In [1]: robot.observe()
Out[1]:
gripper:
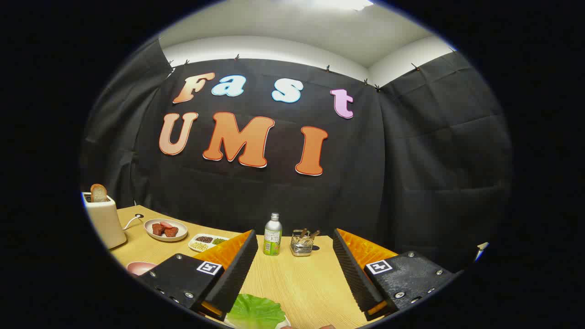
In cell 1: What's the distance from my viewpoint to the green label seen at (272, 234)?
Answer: Looks like 44.1 cm.
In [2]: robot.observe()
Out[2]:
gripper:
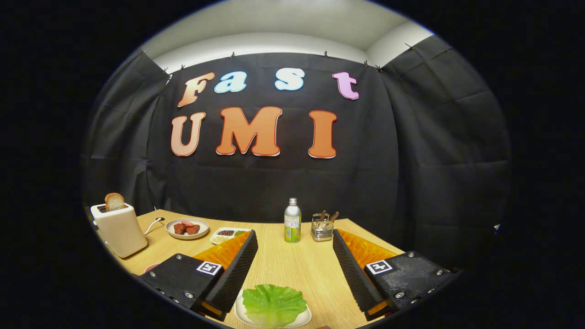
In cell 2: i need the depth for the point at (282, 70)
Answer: Around 80.6 cm.
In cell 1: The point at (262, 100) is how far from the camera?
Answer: Depth: 81.1 cm.
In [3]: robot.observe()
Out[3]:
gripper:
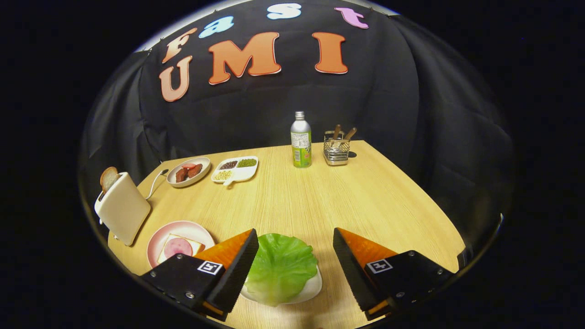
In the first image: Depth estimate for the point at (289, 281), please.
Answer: The point at (289, 281) sits about 29.2 cm away.
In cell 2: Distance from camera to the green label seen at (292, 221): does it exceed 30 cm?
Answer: yes
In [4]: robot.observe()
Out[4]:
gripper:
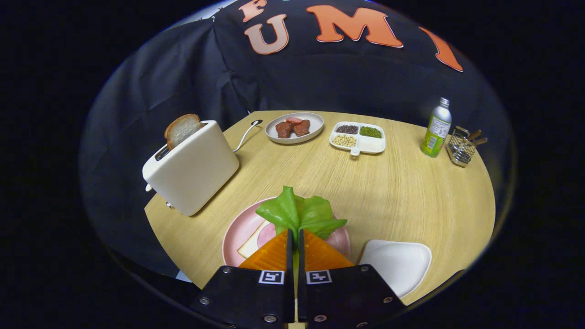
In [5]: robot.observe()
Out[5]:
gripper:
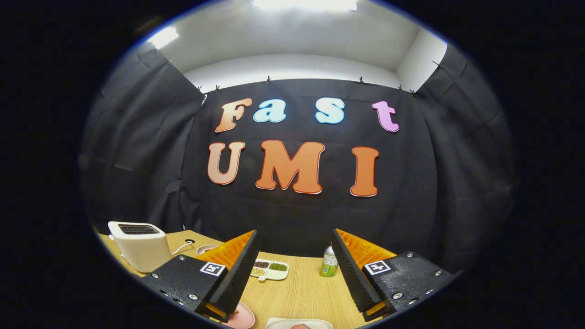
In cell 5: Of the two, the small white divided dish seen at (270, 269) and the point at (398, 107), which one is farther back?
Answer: The point at (398, 107) is further away.
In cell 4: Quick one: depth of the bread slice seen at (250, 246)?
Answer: About 18.8 cm from the camera.
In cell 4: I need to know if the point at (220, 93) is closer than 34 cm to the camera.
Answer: no
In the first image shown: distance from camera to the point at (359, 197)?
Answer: Roughly 83.7 cm.
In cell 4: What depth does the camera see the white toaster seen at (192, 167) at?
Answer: Estimated at 25.5 cm.
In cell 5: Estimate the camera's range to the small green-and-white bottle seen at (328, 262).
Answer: Estimated at 39.7 cm.
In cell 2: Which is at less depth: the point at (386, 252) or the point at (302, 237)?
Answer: The point at (386, 252) is in front.
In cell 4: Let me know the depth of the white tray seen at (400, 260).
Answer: Around 14.4 cm.
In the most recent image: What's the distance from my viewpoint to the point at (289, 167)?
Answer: The camera is 82.5 cm from the point at (289, 167).
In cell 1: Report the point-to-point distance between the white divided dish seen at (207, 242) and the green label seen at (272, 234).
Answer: 25.7 cm or so.
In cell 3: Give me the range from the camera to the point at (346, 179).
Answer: It's 38.6 cm away.
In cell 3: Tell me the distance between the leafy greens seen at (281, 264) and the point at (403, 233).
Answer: Around 22.2 cm.
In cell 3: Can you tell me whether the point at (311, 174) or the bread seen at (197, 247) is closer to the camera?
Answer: The bread seen at (197, 247) is nearer the lens.
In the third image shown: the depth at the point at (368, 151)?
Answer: Close to 54.3 cm.
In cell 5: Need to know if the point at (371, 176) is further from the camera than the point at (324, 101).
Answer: no
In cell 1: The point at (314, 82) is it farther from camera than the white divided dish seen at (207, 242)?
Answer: yes
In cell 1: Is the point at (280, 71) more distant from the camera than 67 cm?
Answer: yes
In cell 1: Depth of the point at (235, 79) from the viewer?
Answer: Approximately 79.1 cm.
